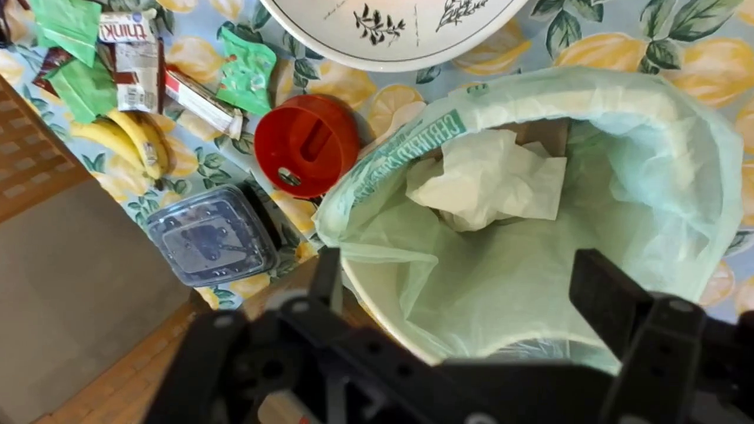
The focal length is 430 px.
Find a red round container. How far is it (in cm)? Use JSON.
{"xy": [307, 134], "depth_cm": 58.0}
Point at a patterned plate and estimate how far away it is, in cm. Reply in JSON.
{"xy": [383, 36], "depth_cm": 46.5}
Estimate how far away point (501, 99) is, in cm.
29.1
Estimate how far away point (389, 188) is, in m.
0.425
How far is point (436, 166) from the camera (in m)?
0.423
